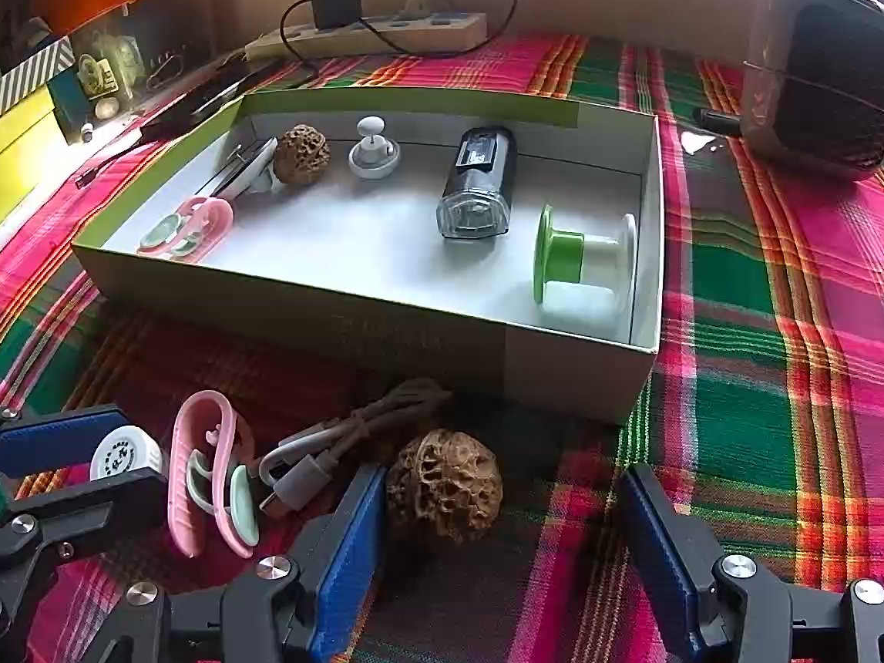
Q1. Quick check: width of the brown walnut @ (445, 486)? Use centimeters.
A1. 2.7 centimeters

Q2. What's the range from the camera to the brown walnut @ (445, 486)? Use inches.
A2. 4.1 inches

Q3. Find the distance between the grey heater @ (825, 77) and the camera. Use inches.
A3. 7.5 inches

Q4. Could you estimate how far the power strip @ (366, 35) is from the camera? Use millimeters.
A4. 359 millimeters

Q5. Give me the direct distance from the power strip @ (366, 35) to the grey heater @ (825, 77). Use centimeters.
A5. 38.3 centimeters

